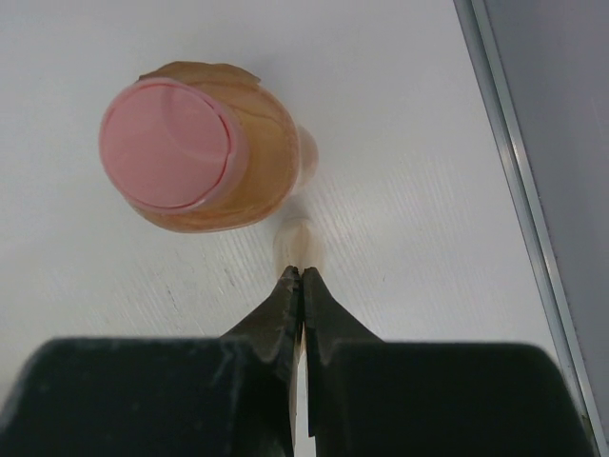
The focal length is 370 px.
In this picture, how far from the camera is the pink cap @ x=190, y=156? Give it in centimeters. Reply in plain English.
Roughly 8.4 centimeters.
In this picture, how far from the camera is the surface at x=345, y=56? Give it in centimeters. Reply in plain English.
Roughly 27.4 centimeters.
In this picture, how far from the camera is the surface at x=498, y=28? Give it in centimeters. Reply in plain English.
Roughly 29.0 centimeters.
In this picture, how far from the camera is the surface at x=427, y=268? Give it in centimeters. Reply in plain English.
Roughly 30.1 centimeters.
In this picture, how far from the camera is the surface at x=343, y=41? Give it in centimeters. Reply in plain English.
Roughly 27.2 centimeters.
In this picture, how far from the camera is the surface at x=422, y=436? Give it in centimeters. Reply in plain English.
Roughly 3.0 centimeters.
